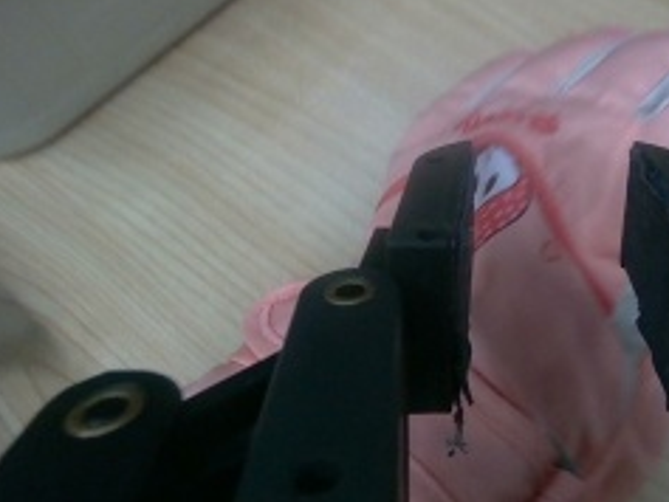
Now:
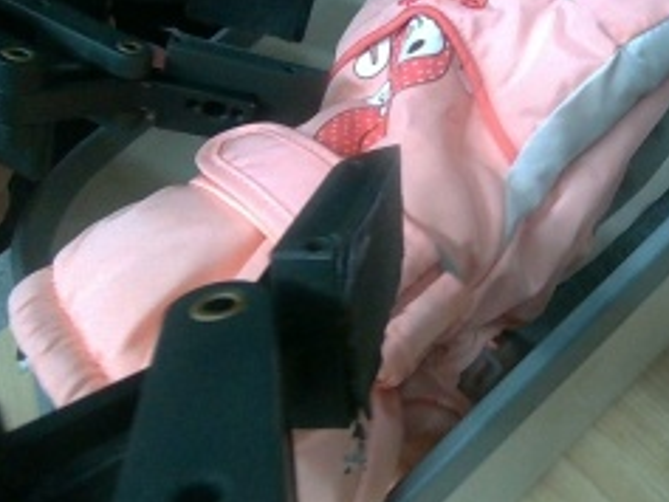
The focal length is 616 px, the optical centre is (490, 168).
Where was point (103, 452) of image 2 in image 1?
on the gripper
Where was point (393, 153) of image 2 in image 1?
moved
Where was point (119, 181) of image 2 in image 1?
out of view
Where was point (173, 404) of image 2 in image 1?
on the gripper
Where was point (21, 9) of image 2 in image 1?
moved
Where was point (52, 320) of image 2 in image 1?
out of view
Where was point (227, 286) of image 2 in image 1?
on the gripper
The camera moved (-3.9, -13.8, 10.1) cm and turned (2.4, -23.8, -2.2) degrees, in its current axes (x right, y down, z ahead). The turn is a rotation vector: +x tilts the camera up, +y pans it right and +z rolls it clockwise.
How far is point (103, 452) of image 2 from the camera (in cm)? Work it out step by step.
In image 1: it moves with the camera, so can't triangulate
Depth by eye ≈ 6.3 cm
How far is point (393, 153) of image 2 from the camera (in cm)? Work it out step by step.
In image 1: it moved, so can't triangulate
Depth by eye ≈ 9.8 cm
